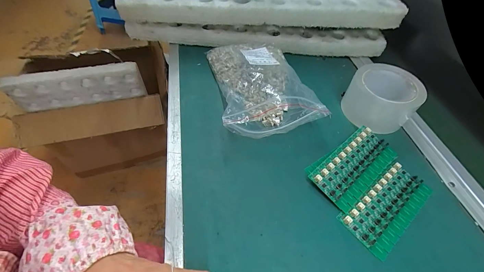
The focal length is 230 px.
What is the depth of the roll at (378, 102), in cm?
37.3
